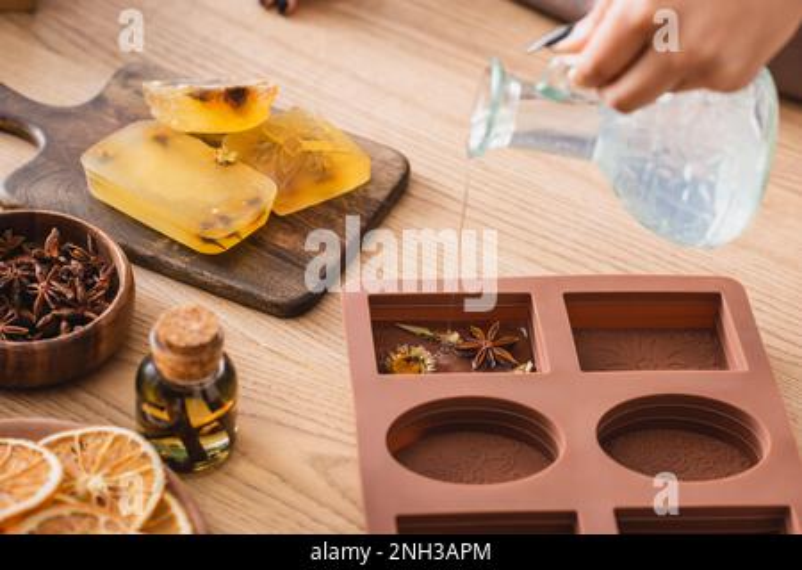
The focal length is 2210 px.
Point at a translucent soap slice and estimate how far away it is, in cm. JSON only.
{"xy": [179, 186], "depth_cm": 100.3}
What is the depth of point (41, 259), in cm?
95.5
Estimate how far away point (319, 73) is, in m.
1.127
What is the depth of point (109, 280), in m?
0.946
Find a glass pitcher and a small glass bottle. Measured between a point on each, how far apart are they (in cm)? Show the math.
Glass pitcher: at (647, 146), depth ≈ 91.9 cm
Small glass bottle: at (188, 390), depth ≈ 87.2 cm
Difference across the image ≈ 21.1 cm
Depth difference = 91.9 - 87.2 = 4.7 cm
Straight-line distance = sqrt(difference across the image^2 + depth difference^2) = sqrt(21.1^2 + 4.7^2) = 21.6 cm
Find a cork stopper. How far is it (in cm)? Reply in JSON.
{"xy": [188, 344], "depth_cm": 84.7}
